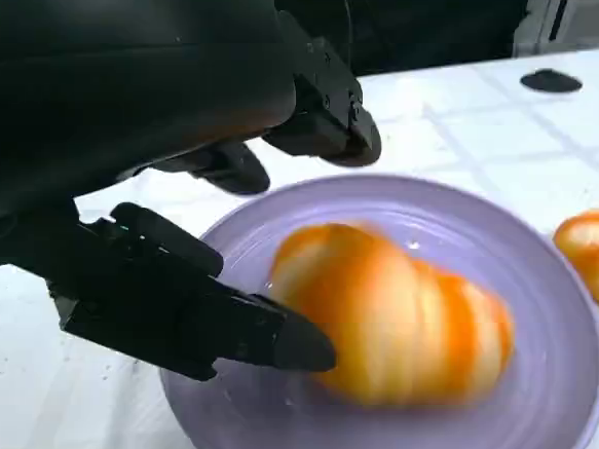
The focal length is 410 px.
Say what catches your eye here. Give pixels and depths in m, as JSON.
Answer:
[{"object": "orange-striped bread", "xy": [400, 322], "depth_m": 0.141}, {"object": "purple plate", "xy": [545, 389], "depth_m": 0.160}]

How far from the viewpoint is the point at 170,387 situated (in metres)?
0.161

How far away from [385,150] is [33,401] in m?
0.289

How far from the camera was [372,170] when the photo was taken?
31.9 cm

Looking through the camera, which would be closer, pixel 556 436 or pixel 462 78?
pixel 556 436

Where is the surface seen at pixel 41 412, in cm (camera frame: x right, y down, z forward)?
(-12.0, 8.8, 18.6)

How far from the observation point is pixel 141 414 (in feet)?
0.594

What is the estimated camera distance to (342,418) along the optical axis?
6.55 inches

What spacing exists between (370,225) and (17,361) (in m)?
0.208

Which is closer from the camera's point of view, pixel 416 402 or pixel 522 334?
pixel 416 402

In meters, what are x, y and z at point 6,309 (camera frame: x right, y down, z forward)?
(-0.173, 0.051, 0.238)

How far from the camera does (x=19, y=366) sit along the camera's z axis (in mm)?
207

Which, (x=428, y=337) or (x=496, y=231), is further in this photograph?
(x=496, y=231)

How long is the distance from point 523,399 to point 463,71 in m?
0.403

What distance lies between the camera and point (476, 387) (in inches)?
5.93

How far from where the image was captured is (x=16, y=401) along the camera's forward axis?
19.1cm

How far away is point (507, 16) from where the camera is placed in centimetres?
60.7

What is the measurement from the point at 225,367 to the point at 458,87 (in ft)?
1.251
